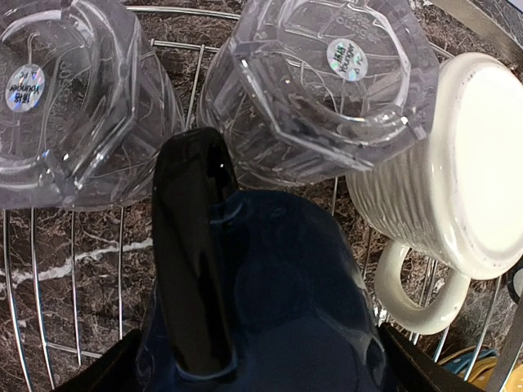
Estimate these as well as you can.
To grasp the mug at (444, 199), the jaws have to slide right.
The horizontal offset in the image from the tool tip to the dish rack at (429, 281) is 157 millimeters to the right.
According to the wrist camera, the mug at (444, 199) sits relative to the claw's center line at 54 millimeters up.
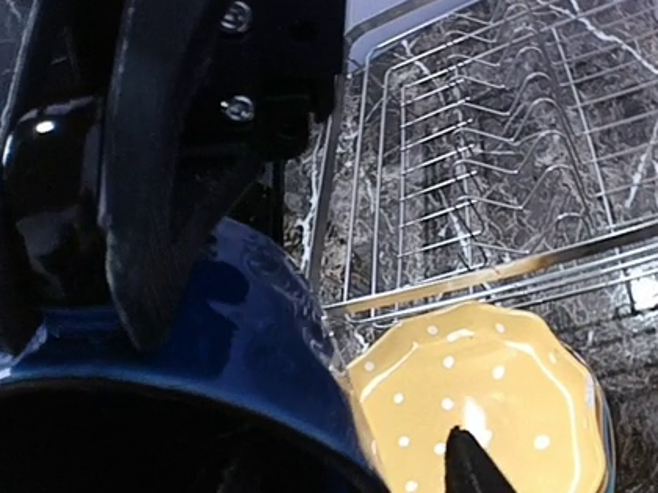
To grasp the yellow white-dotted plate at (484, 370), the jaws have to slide right.
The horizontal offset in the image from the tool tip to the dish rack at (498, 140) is 134 millimeters to the right.
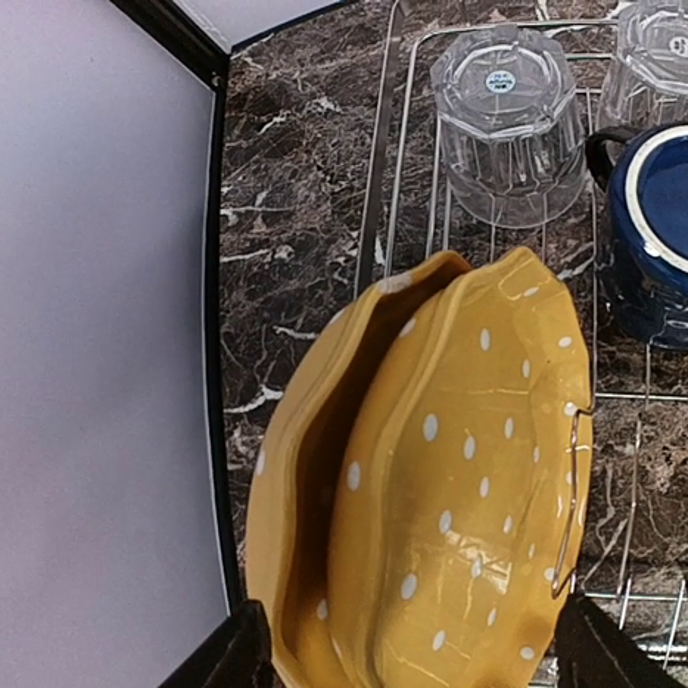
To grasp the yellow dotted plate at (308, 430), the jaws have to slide left.
